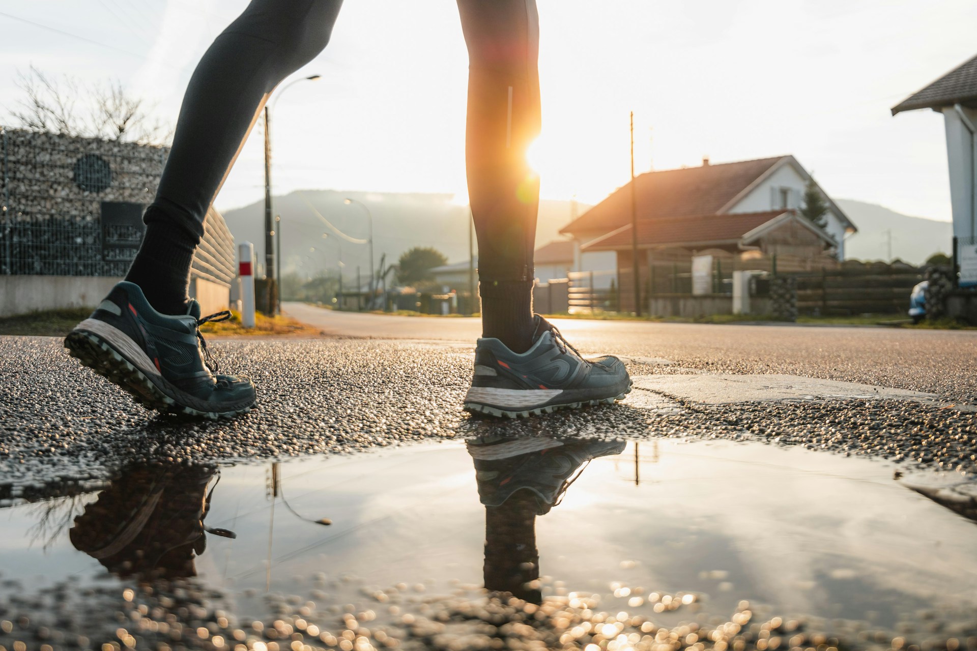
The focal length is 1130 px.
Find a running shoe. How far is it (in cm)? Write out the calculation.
Position in the image: (159, 355)
Edges: (88, 318), (250, 406)
Apparent size = √((250 − 88)² + (406 − 318)²) = 184 px
True size ≈ 27.2 cm
Depth = focal length × true size / apparent size = 1130 × 27.2 / 184 = 167.0 cm
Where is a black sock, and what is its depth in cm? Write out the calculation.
Position in the image: (163, 266)
Edges: (151, 208), (165, 313)
Apparent size = √((165 − 151)² + (313 − 208)²) = 106 px
True size ≈ 15.8 cm
Depth = focal length × true size / apparent size = 1130 × 15.8 / 106 = 168.4 cm
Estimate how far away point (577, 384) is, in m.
1.76
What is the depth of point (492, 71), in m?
1.76
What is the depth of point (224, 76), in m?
1.69
